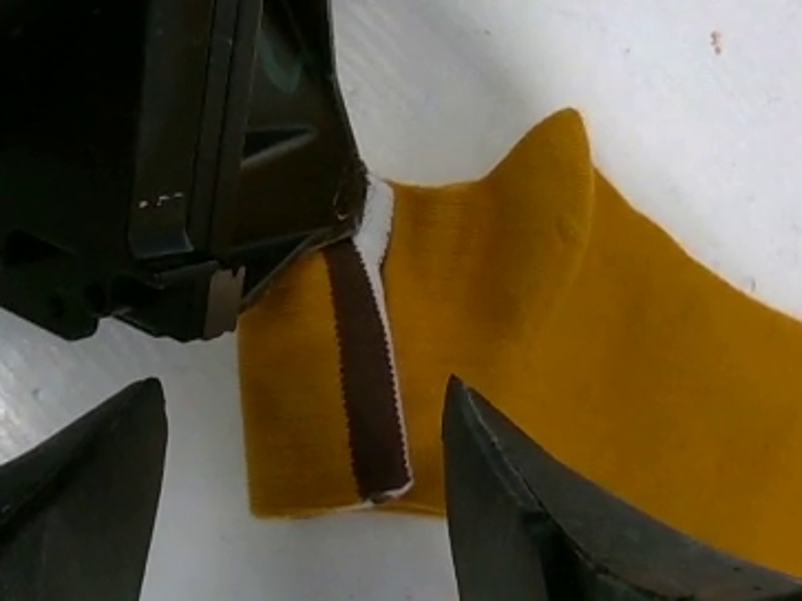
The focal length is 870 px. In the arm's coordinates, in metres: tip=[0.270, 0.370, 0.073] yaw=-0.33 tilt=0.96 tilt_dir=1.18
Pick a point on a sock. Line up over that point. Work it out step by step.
Sock: pixel (787, 445)
Spot straight below the gripper: (291, 396)
Error right in the picture ≈ 0.125 m
Error up in the picture ≈ -0.013 m
Picture right, in the arm's axes = (cos(yaw), sin(yaw)) = (cos(-0.33), sin(-0.33)) = (0.946, -0.324)
Picture up, in the arm's axes = (-sin(yaw), cos(yaw)) = (0.324, 0.946)
Move = error right · picture right + error up · picture up = 0.125 · (0.946, -0.324) + (-0.013) · (0.324, 0.946) = (0.114, -0.053) m
Goal = tip + move = (0.270, 0.370) + (0.114, -0.053) = (0.384, 0.317) m
Distance to move = √(0.114² + (-0.053)²) = 0.126 m
Lined up to begin with (within 0.02 m)? 0.126 ≥ 0.02, so no
